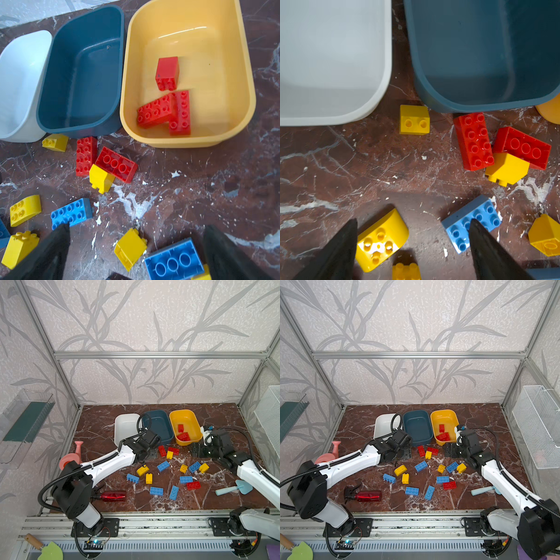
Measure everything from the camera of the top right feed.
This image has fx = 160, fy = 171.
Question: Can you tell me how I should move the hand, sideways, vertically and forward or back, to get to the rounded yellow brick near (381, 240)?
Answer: Left: 3.2 cm, then down: 7.6 cm, then forward: 4.3 cm.

